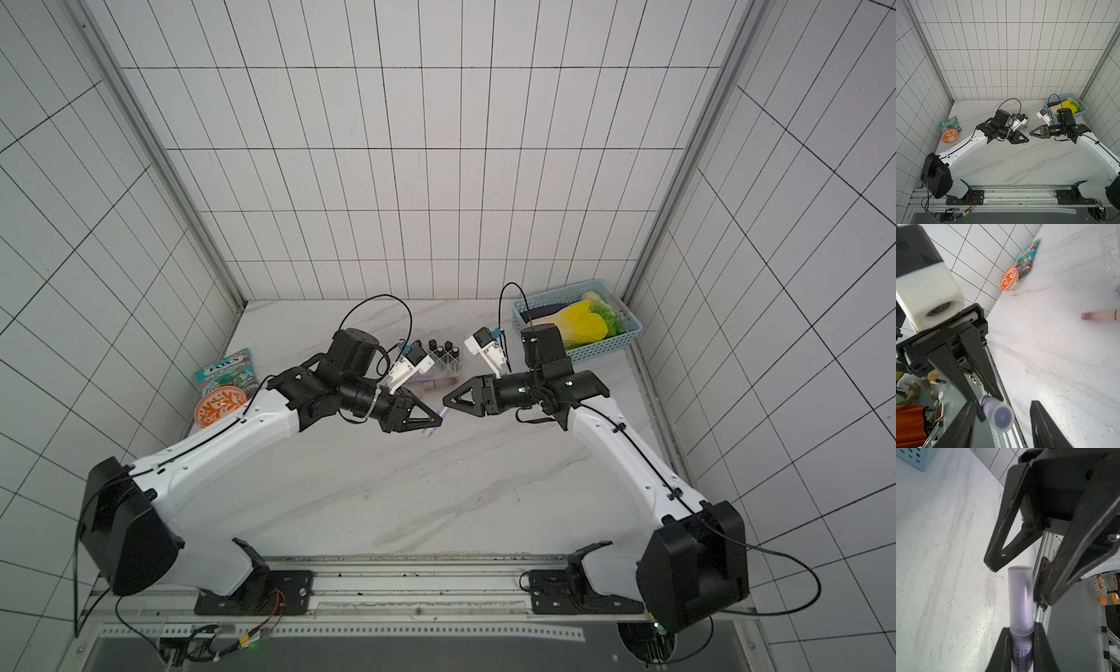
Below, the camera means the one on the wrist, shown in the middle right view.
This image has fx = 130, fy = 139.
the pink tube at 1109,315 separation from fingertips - 29.0 cm
